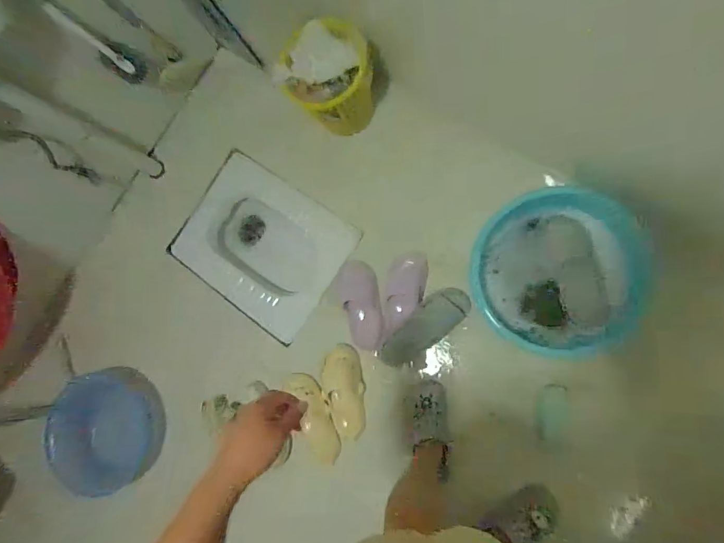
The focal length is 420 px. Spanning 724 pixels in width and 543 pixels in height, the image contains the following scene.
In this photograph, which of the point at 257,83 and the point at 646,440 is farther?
the point at 257,83

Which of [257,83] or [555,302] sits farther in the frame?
[257,83]

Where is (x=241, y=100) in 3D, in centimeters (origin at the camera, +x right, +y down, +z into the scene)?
(-42.9, -61.1, 152.4)

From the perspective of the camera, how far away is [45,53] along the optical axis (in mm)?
1014

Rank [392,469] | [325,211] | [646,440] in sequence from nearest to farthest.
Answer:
[646,440] → [392,469] → [325,211]

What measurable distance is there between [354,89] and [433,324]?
66.3 centimetres

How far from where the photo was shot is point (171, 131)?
4.829 ft

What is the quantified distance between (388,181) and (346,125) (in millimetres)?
206

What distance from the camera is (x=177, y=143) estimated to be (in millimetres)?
1500

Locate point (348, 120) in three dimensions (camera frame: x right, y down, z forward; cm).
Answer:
(-3.3, -40.6, 114.2)

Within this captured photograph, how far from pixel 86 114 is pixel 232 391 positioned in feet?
2.857

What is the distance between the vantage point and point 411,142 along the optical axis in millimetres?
1206

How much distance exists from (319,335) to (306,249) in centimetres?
37.6

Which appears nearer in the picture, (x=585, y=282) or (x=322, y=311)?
(x=585, y=282)

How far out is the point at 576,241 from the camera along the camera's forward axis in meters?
0.998

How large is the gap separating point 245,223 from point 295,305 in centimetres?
33.3

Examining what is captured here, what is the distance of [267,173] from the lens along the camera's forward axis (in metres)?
1.475

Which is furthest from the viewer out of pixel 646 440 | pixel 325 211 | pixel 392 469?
pixel 325 211

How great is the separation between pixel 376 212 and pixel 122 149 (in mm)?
828

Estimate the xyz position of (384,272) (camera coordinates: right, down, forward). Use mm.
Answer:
(69, 7, 1195)

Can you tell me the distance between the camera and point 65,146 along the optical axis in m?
1.158

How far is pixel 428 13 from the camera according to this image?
1048mm

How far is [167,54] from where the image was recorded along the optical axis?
1265mm
